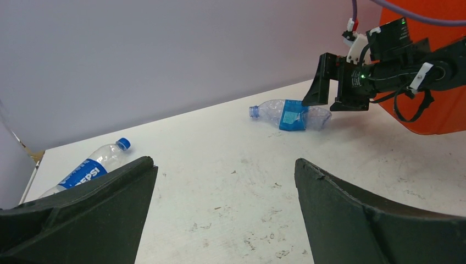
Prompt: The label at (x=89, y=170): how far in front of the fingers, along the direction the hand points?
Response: Roughly 16.7 cm.

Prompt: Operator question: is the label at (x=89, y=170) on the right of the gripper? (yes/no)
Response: No.

